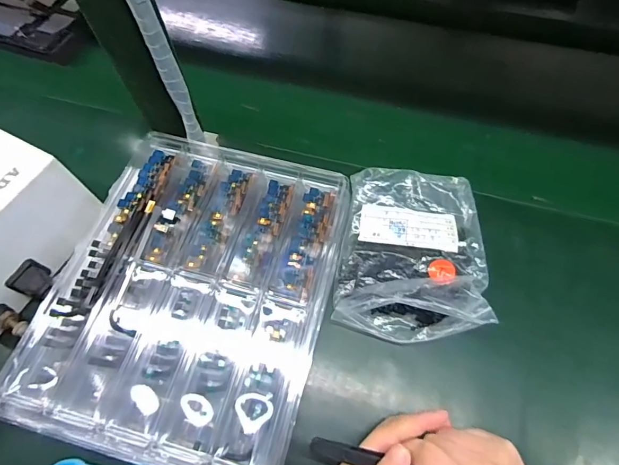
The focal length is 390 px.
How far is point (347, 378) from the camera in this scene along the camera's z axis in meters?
0.36

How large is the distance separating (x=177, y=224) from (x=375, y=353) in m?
0.22

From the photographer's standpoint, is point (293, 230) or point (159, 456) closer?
point (159, 456)

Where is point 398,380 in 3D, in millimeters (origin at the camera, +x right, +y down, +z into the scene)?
(80, 130, 356)

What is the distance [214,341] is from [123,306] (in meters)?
0.08

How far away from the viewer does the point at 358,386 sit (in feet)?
1.16

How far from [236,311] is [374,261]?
14.2 centimetres

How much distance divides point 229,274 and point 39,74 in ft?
1.46

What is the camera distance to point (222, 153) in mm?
415

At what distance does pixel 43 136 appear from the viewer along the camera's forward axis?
1.574 ft

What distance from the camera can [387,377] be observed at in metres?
0.36

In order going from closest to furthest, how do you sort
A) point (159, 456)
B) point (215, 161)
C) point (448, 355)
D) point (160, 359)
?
point (159, 456)
point (160, 359)
point (448, 355)
point (215, 161)

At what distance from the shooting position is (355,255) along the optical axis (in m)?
0.39

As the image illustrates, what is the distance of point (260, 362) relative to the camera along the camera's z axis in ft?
1.07

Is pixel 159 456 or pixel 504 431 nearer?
pixel 159 456

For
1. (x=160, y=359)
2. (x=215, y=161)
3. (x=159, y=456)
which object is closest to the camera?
(x=159, y=456)

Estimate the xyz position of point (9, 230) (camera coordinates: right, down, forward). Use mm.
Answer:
(-256, -3, 337)

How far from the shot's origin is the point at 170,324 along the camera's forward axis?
33.7 cm

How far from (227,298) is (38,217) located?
187mm

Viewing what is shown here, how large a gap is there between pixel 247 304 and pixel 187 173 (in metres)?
0.16

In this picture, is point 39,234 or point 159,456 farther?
point 39,234

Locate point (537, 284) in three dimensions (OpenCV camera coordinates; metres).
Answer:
(0.233, 0.052, 0.398)

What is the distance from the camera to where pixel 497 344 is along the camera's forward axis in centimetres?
37.9
